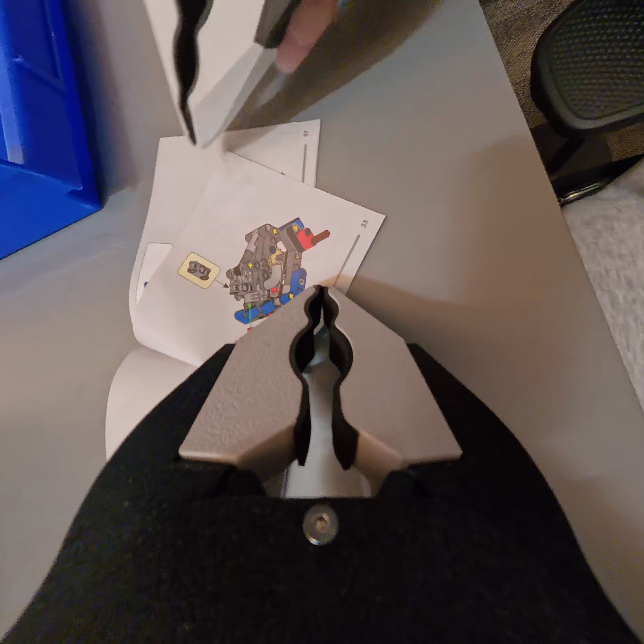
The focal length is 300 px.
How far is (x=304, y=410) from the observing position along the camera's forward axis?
75 millimetres

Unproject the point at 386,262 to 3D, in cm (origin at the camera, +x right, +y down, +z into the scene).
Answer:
(3.2, -3.0, 14.5)

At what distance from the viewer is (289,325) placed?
0.106 meters

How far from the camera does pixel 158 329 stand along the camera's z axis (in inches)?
6.79

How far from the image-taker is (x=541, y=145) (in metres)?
0.709

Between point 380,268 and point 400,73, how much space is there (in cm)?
9.6

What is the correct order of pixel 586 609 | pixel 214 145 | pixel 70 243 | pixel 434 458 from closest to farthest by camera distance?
pixel 586 609, pixel 434 458, pixel 214 145, pixel 70 243

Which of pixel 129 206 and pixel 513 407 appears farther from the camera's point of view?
pixel 129 206

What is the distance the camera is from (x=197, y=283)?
16.9 centimetres

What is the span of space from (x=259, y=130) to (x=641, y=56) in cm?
19.7

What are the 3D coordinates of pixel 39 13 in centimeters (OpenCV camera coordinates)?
(-16.4, -18.0, 17.2)

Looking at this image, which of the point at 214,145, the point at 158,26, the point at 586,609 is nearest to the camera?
the point at 586,609

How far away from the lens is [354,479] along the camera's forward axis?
147mm

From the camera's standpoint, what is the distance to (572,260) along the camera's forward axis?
0.123 m

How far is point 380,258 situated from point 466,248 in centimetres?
3.9

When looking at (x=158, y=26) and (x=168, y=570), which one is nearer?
(x=168, y=570)

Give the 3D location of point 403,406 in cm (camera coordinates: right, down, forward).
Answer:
(2.1, 2.2, 7.6)

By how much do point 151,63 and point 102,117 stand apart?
0.161 feet

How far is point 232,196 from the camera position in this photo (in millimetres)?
169

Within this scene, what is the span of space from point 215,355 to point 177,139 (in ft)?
0.528

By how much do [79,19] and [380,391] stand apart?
0.324 meters

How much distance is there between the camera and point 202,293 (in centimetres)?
16.8

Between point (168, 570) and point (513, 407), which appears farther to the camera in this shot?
point (513, 407)
